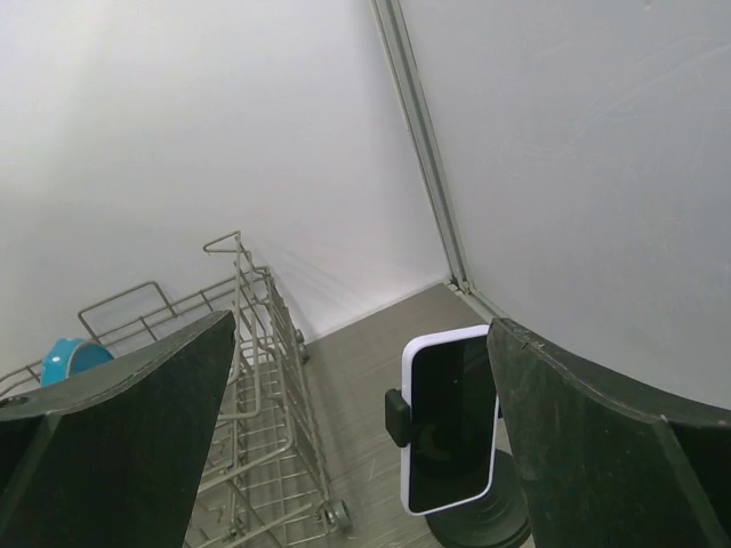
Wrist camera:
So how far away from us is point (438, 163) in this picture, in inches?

28.9

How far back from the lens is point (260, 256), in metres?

0.752

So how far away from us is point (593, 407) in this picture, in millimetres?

80

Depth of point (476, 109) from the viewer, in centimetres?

54.9

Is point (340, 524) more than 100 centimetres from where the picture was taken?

No

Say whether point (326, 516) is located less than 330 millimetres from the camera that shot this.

No

